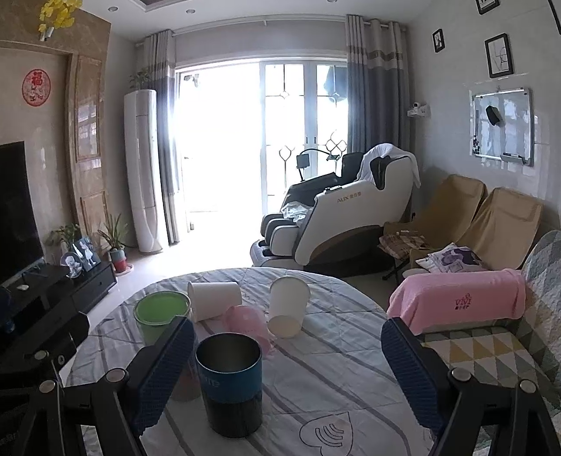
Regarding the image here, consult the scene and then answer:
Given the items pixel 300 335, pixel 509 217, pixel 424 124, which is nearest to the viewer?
pixel 300 335

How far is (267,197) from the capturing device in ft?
10.063

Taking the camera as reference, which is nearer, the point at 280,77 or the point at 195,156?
the point at 280,77

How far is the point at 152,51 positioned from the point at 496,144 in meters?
3.367

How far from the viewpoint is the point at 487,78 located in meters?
1.161

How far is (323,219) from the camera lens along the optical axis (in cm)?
184.3

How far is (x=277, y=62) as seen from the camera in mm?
2618

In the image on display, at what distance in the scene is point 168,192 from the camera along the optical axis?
2801 millimetres

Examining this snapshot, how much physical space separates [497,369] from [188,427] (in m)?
0.955

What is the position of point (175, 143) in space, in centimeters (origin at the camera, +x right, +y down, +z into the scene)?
(-118.6, -97.0, 277.7)

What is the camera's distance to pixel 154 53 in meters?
2.355

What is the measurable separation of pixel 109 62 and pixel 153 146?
1.146 m

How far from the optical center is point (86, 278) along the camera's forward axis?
161.8 centimetres

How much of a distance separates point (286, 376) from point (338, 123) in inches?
115.59

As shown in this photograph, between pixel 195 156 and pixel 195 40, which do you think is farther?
pixel 195 156

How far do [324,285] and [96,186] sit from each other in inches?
93.70

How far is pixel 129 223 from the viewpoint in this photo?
8.716ft

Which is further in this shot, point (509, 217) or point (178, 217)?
point (178, 217)

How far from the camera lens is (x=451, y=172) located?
6.077ft

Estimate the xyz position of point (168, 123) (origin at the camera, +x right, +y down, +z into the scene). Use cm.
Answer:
(-121.9, -115.6, 259.8)

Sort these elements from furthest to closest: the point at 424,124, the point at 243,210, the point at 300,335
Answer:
the point at 243,210
the point at 424,124
the point at 300,335

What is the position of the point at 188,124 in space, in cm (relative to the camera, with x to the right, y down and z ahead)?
(-114.6, -130.6, 304.5)

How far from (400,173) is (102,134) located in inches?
104.67
